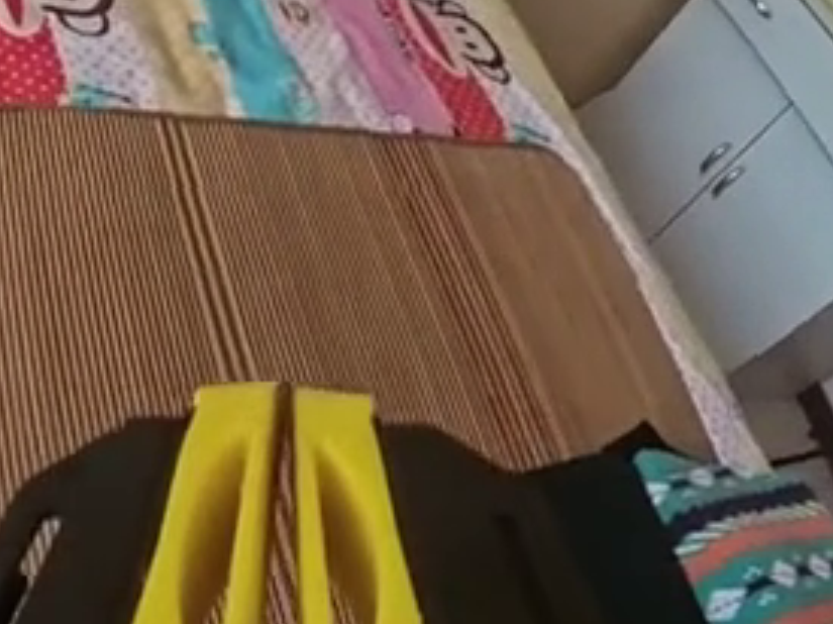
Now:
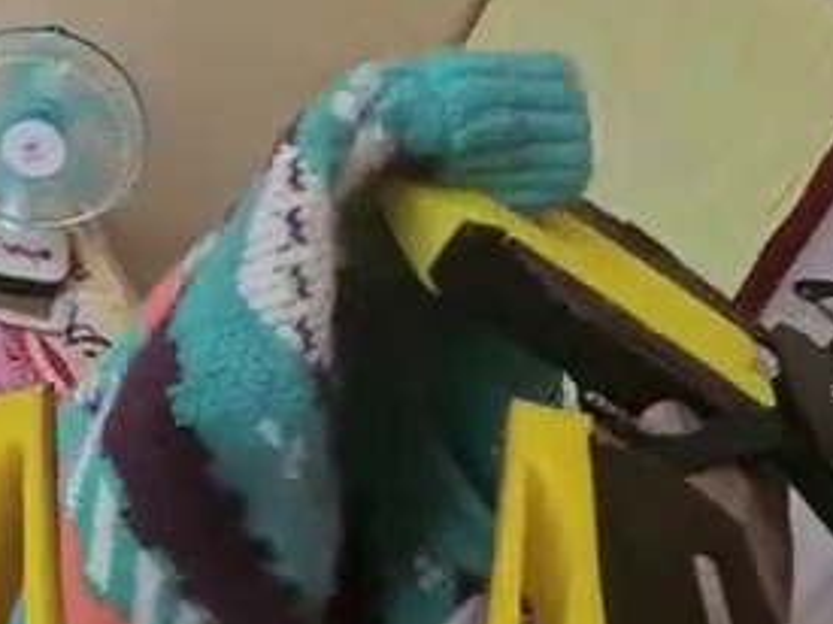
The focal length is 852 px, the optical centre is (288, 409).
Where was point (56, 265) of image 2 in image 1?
out of view
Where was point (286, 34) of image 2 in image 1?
out of view
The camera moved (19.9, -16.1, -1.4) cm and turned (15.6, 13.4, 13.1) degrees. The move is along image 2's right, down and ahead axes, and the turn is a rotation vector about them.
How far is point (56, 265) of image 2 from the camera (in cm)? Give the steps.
In image 1: out of view, so can't triangulate
Estimated depth: about 154.4 cm
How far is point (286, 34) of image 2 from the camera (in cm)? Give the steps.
In image 1: out of view, so can't triangulate
Estimated depth: about 184.4 cm
